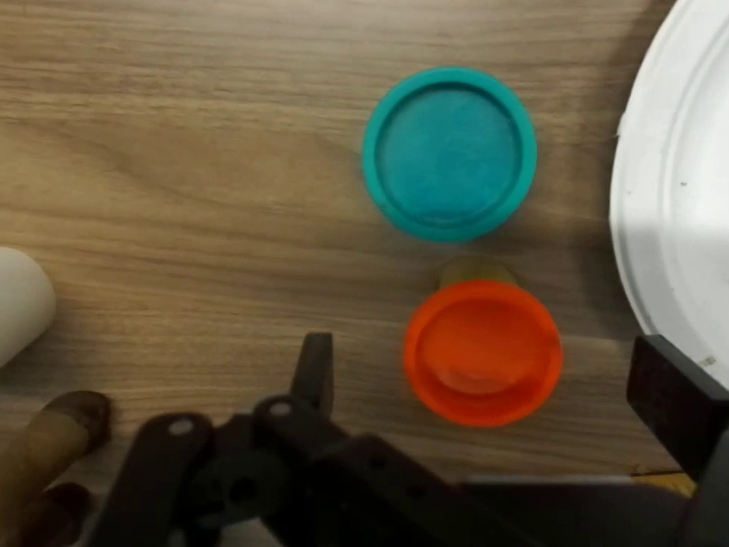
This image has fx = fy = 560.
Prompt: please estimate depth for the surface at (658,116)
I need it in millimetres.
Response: 180 mm.

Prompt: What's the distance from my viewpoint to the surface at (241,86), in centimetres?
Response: 21.8 cm.

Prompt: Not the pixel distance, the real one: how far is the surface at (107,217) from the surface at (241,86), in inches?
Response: 3.3 in.

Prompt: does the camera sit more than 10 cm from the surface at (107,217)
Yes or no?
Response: Yes.

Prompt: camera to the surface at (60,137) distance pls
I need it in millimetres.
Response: 236 mm.

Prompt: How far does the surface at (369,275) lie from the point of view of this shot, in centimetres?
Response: 23.5 cm.

